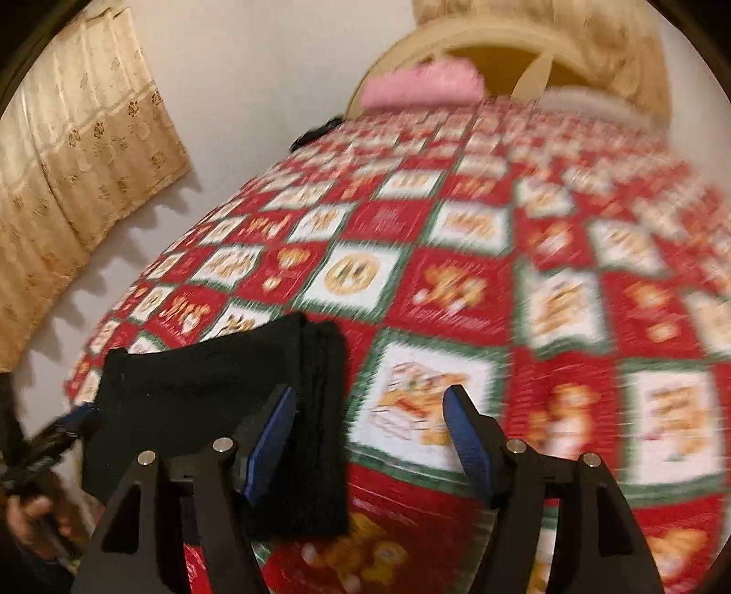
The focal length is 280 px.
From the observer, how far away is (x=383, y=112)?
37.55 inches

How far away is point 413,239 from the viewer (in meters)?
0.230

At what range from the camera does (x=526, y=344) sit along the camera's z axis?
0.451 ft

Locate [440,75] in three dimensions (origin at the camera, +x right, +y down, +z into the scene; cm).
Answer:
(28.0, -94.8, 80.7)

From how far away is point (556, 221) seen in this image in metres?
0.205

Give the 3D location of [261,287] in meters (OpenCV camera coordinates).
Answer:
(-0.098, -0.024, 0.241)

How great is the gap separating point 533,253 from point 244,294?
0.245 m

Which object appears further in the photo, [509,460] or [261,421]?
[261,421]

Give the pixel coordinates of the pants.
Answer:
[219, 389]

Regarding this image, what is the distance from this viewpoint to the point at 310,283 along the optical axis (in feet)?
0.738

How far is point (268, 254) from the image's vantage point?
284 millimetres

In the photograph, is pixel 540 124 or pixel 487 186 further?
pixel 540 124

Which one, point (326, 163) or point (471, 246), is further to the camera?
point (326, 163)

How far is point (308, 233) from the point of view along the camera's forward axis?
29.1 centimetres

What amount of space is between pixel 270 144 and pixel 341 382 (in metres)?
1.820

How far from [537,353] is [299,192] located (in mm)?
412

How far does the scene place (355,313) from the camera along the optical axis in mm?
188

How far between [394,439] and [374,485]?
0.024 metres
